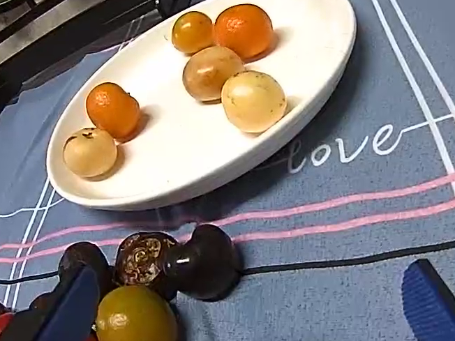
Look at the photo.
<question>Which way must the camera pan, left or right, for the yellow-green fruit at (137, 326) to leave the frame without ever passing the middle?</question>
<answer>right</answer>
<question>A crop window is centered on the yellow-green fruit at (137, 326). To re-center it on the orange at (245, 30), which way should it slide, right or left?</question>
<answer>right</answer>
